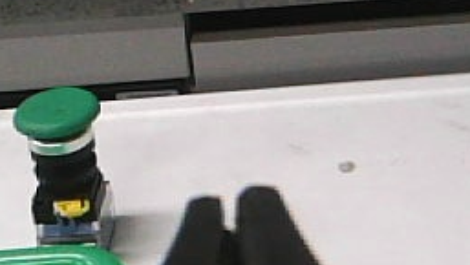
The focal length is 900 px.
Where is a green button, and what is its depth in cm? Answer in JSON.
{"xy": [53, 116], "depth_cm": 39.5}
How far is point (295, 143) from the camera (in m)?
0.50
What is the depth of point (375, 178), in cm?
46.3
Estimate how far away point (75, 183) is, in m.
0.40
